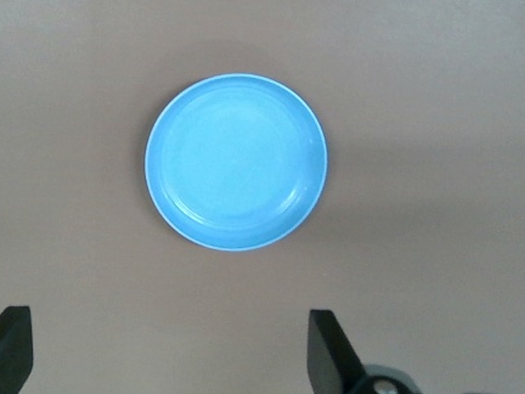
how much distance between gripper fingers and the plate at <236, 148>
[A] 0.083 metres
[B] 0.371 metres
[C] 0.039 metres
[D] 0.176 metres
[B]
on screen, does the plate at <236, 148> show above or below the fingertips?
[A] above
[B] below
[A]
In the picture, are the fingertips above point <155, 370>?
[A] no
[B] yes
[B]
